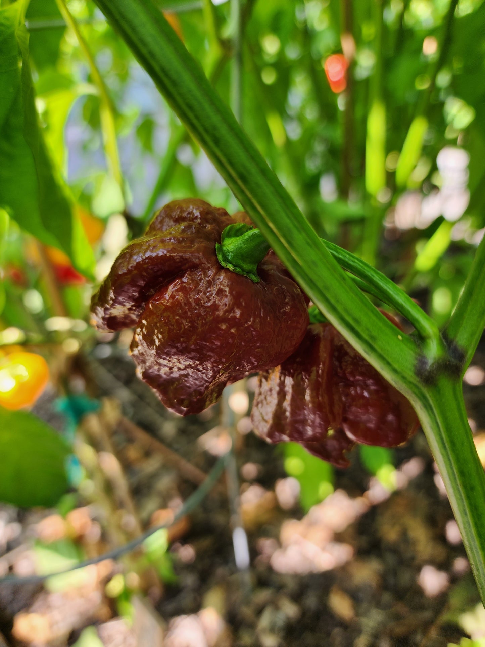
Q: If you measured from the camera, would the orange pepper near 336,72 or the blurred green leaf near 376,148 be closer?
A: the blurred green leaf
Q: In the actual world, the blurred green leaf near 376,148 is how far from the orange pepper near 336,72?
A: 12.2 cm
